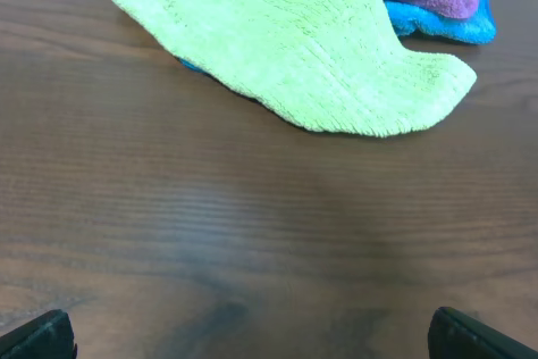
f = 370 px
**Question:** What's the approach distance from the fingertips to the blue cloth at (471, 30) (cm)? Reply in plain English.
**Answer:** Estimated 31.3 cm.

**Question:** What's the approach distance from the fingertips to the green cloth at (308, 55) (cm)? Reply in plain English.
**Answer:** Estimated 20.6 cm.

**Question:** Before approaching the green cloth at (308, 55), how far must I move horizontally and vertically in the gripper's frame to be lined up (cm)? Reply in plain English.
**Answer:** It's 4.3 cm right and 5.8 cm up.

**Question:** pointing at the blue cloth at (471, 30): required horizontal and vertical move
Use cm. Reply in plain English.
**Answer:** Shift 21.3 cm right and 7.7 cm up.

